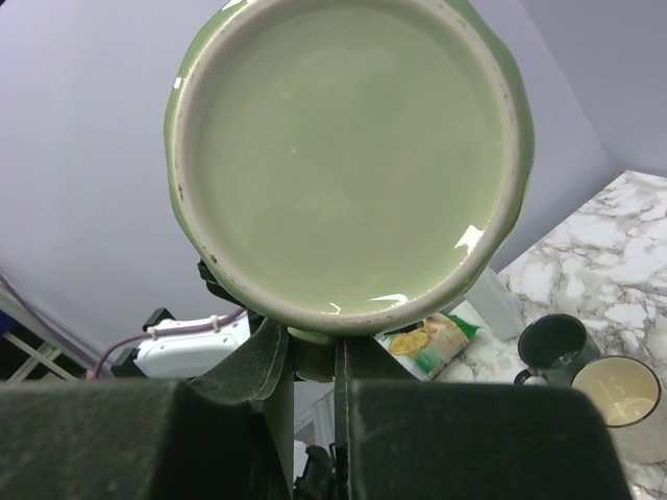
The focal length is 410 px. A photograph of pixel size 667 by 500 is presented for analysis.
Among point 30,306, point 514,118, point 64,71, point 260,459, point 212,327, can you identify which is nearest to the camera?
point 260,459

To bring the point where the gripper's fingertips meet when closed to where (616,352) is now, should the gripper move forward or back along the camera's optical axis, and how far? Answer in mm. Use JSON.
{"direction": "forward", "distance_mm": 412}

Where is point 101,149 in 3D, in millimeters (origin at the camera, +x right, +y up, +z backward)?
(-408, 179, -705)

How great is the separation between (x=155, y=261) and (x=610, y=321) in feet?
2.561

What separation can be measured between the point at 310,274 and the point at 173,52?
715 mm

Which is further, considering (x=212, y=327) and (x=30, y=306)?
(x=30, y=306)

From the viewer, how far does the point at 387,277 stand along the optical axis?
0.303 feet

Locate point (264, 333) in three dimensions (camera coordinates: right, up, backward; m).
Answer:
(-0.019, -0.021, -0.105)

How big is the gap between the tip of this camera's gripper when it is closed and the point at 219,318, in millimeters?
319

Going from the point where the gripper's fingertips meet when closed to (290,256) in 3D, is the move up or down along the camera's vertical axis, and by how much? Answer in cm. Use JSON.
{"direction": "up", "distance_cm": 1.9}

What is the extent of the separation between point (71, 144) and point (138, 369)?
0.457 meters

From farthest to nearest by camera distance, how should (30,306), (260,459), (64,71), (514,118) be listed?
(30,306) > (64,71) > (514,118) > (260,459)

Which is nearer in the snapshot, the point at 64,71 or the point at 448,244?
the point at 448,244

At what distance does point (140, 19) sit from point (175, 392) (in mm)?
782

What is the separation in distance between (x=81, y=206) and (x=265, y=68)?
30.97 inches

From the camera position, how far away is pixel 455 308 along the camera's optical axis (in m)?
0.858

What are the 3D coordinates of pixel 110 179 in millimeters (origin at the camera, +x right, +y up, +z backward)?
(-402, 129, -724)

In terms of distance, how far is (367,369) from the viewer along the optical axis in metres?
0.082

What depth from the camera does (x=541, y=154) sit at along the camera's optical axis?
2.664 ft

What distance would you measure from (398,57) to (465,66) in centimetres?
1.4

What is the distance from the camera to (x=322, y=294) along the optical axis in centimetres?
9.3

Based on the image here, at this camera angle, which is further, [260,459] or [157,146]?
[157,146]

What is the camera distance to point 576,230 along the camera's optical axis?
779mm

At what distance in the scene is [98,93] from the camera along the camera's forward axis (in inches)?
26.57

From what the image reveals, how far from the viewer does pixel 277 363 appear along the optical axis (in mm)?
86

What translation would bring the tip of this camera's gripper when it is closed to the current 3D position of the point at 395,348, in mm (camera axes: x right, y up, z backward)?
(115, -158, -604)

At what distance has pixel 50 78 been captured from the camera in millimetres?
660
